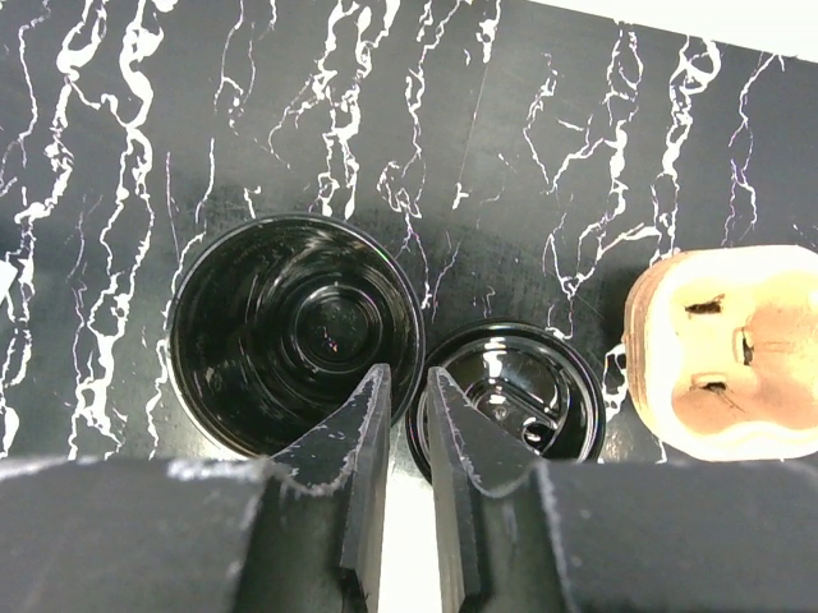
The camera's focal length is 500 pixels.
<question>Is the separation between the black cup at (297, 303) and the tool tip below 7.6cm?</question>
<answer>no</answer>
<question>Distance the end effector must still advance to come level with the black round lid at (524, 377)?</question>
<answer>4.7cm</answer>
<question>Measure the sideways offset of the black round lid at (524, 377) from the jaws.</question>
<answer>right by 5.4cm</answer>
